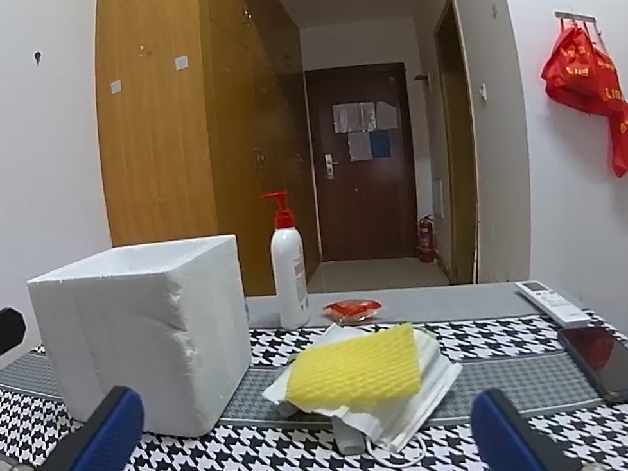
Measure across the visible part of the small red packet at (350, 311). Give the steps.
True size ≈ 8.5 cm
Opposite edges: (325, 314), (380, 308)
Apparent size = √((380 − 325)² + (314 − 308)²) = 55 px
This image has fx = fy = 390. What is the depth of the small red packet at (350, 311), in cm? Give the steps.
Depth = focal length × true size / apparent size = 390 × 8.5 / 55 = 60.3 cm
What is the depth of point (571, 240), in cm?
128.1
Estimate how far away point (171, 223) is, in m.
1.684
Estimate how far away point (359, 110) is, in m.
3.757
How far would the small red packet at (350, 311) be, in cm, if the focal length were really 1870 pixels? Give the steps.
Depth = focal length × true size / apparent size = 1870 × 8.5 / 55 = 289.0 cm
